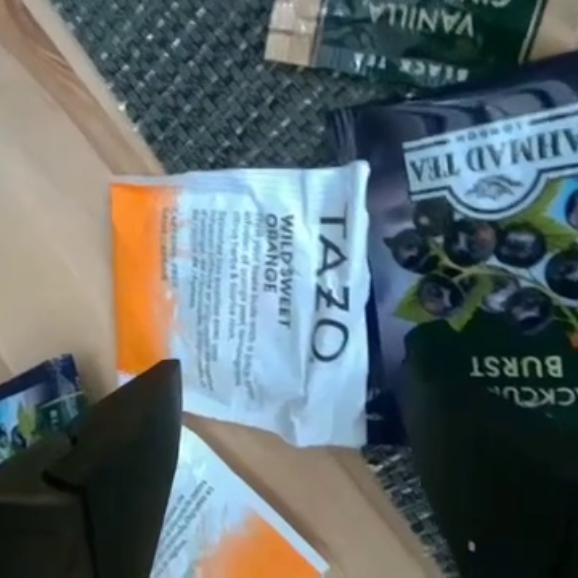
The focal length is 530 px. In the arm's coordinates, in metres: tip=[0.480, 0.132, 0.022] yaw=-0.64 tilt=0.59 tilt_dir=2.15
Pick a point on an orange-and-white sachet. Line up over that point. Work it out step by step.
Orange-and-white sachet: pixel (241, 305)
Spot straight below the gripper: (322, 363)
Offset right in the picture ~ -0.022 m
Offset up in the picture ~ 0.011 m
Picture right, in the arm's axes = (cos(yaw), sin(yaw)) = (cos(-0.64), sin(-0.64)) = (0.802, -0.597)
Picture up, in the arm's axes = (-sin(yaw), cos(yaw)) = (0.597, 0.802)
Move = offset right * picture right + offset up * picture up = -0.022 * (0.802, -0.597) + 0.011 * (0.597, 0.802) = (-0.011, 0.022) m
New position = tip + move = (0.480, 0.132) + (-0.011, 0.022) = (0.469, 0.154) m
Distance to move = sqrt((-0.011)**2 + 0.022**2) = 0.025 m
Lined up already (within 0.02 m)? 0.025 >= 0.02, so no
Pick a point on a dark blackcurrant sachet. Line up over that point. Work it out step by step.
Dark blackcurrant sachet: pixel (530, 225)
Spot straight below the gripper: (322, 363)
Offset right in the picture ~ 0.040 m
Offset up in the picture ~ 0.032 m
Picture right, in the arm's axes = (cos(yaw), sin(yaw)) = (cos(-0.64), sin(-0.64)) = (0.802, -0.597)
Picture up, in the arm's axes = (-sin(yaw), cos(yaw)) = (0.597, 0.802)
Move = offset right * picture right + offset up * picture up = 0.040 * (0.802, -0.597) + 0.032 * (0.597, 0.802) = (0.051, 0.002) m
New position = tip + move = (0.480, 0.132) + (0.051, 0.002) = (0.531, 0.134) m
Distance to move = sqrt(0.051**2 + 0.002**2) = 0.051 m
Lined up already (within 0.02 m)? 0.051 >= 0.02, so no
